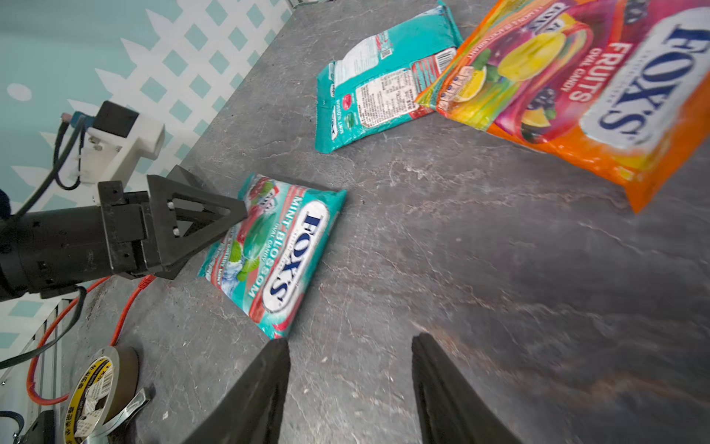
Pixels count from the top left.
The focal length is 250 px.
**Does the teal candy bag @ [262, 262] appear on the right-hand side relative to the gripper? Return a boolean.**
false

**lateral/vertical alignment correction for the orange candy bag @ [582, 79]
Report lengths in metres. Answer in a sentence.**
Adjust 0.159 m right and 0.090 m up.

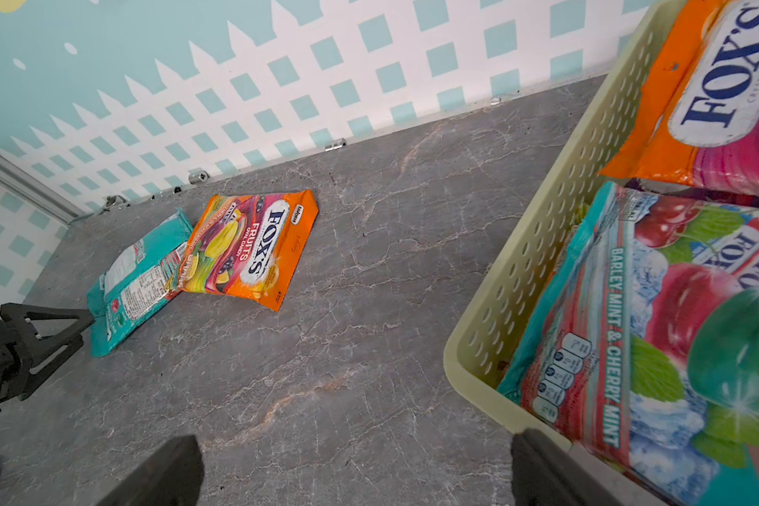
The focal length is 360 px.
**Does the pale yellow-green basket @ [483, 341] appear on the right-hand side relative to the gripper? Return a boolean.**
true

**lateral/vertical alignment correction for the orange candy bag @ [756, 92]
Report lengths in metres. Answer in a sentence.**
Adjust 0.213 m right and 0.078 m up.

